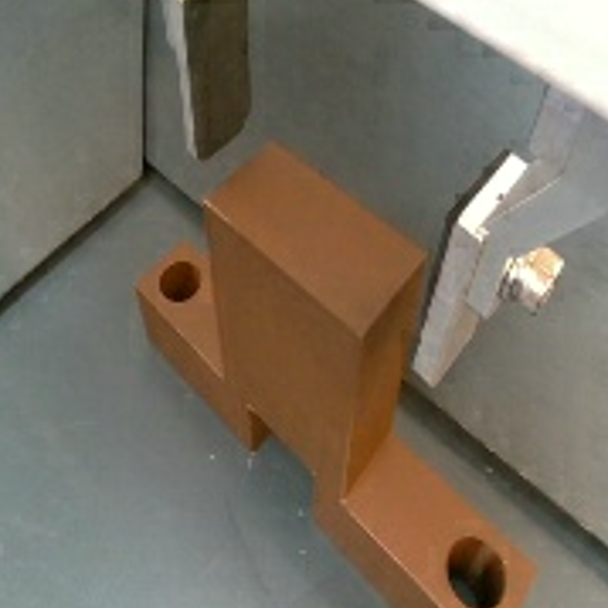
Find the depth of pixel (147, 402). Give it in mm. 242 millimeters.
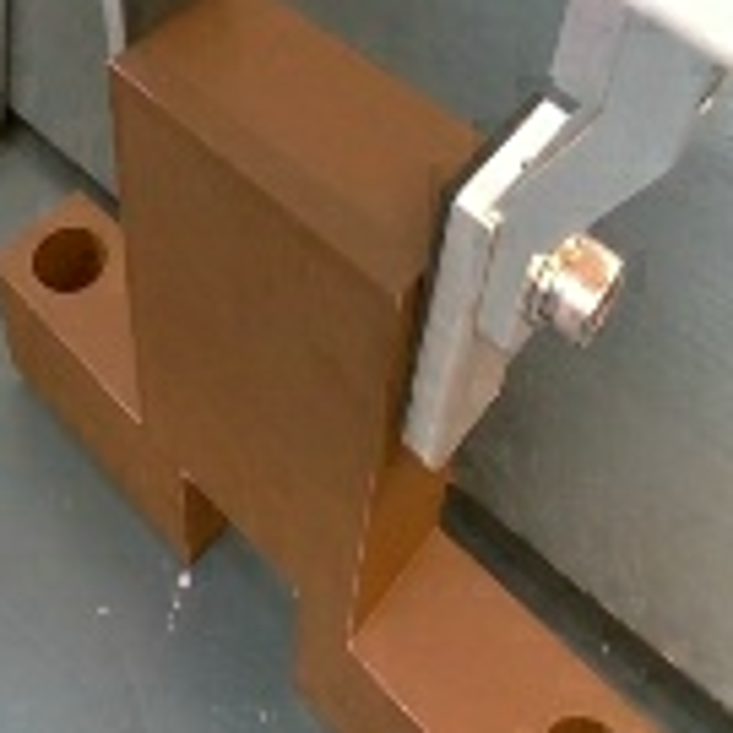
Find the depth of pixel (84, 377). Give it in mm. 217 millimeters.
